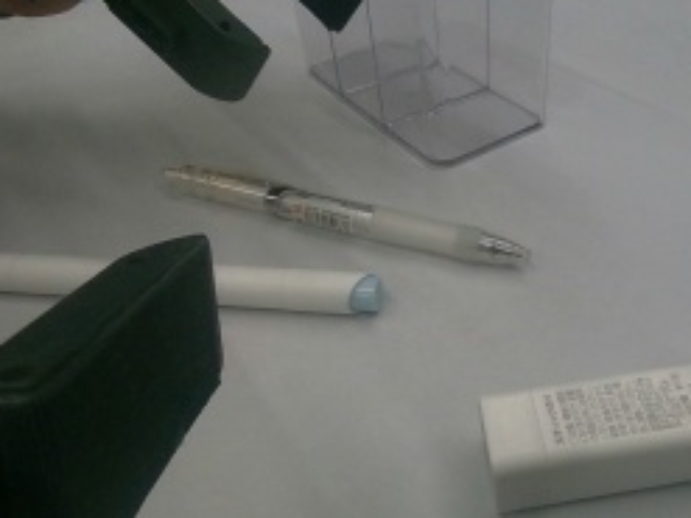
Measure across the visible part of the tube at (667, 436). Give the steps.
Physical span ≈ 2.3 cm
Edges: (657, 371), (675, 482)
Apparent span = √((675 − 657)² + (482 − 371)²) = 112 px
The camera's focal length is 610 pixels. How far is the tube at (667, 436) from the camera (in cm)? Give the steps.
Distance = focal length × physical span ÷ apparent span = 610 × 2.3 ÷ 112 = 12.5 cm
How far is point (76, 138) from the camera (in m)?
0.28
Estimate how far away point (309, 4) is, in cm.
20.0
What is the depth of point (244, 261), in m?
0.21
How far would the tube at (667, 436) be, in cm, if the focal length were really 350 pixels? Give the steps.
Distance = focal length × physical span ÷ apparent span = 350 × 2.3 ÷ 112 = 7.2 cm
